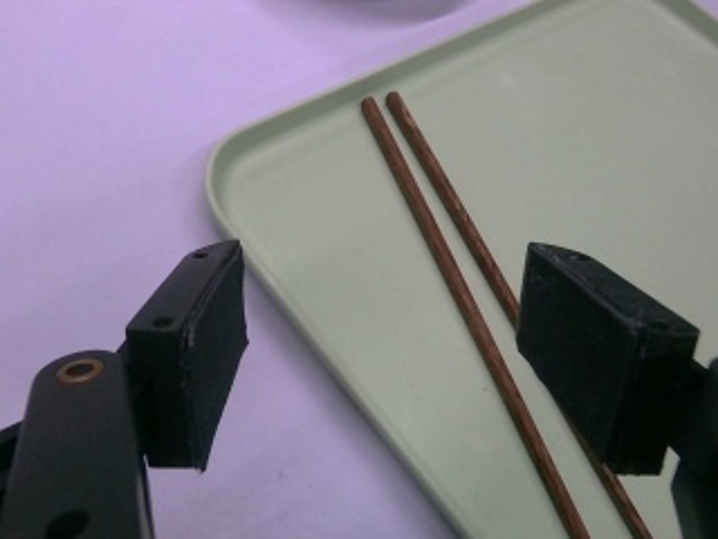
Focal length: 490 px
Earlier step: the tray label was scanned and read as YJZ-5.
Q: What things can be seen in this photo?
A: Two brown sticks, a tray, gripper fingers
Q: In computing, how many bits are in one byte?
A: Eight bits
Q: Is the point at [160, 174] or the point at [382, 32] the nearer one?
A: point at [160, 174]
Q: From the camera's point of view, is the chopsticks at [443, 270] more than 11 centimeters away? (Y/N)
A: Y
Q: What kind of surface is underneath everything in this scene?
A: It is a plain, pale purple surface.
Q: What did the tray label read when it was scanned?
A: YJZ-5
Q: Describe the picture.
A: A black gripper is held open above a pale green tray with two thin brown wooden sticks lying side by side on it.
